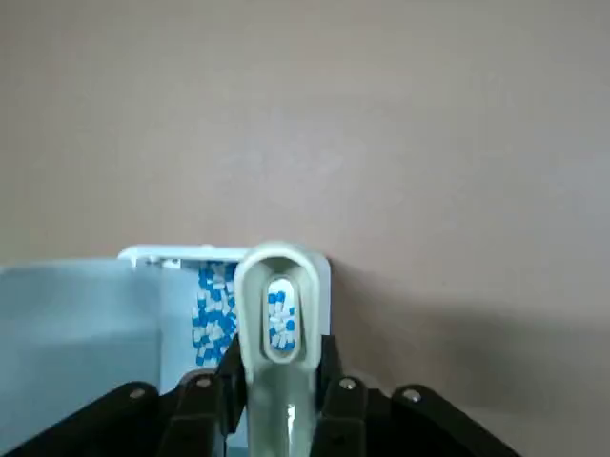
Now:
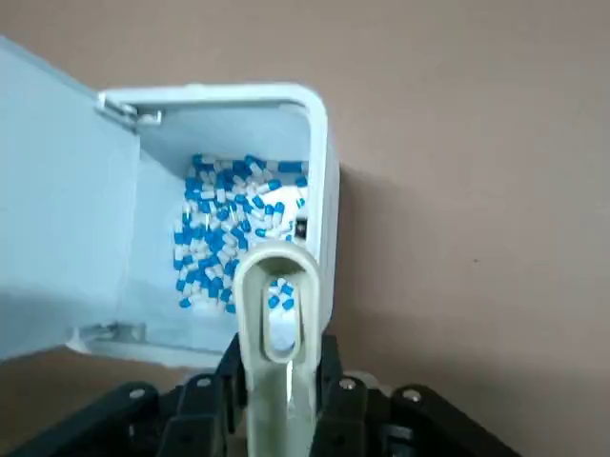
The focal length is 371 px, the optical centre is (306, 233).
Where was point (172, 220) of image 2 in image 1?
[190, 307]
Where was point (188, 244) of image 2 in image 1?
[204, 326]
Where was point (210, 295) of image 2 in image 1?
hidden
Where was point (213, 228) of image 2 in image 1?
[224, 313]
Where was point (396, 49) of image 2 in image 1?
[377, 153]
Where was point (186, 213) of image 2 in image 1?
[201, 300]
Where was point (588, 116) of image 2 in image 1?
[542, 217]
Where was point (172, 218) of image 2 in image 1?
[190, 306]
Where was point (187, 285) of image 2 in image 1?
[205, 361]
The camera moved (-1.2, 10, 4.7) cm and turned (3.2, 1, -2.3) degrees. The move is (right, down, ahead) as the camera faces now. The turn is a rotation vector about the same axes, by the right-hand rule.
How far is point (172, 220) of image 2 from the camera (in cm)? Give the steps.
Same point in image 1: (190, 307)
Lens distortion: small
With the camera's turn undone = (190, 307) rotated by (-3.2, -1, 2.3) degrees = (178, 324)
Parallax in y = 324 − 220 = 104 px
Pixels from centre = 324 − 233 = 91 px
Depth = (focal length × move down − pixels from centre × move ahead) / parallax = (371 × 10 − 91 × 4.7) / 104 = (3710 − 427.7) / 104 = 3282.3 / 104 = 31.6 cm
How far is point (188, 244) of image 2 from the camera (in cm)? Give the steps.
Same point in image 1: (204, 326)
Lens distortion: small
With the camera's turn undone = (204, 326) rotated by (-3.2, -1, 2.3) degrees = (191, 344)
Parallax in y = 344 − 244 = 100 px
Pixels from centre = 344 − 233 = 111 px
Depth = (focal length × move down − pixels from centre × move ahead) / parallax = (371 × 10 − 111 × 4.7) / 100 = (3710 − 521.7) / 100 = 3188.3 / 100 = 31.9 cm
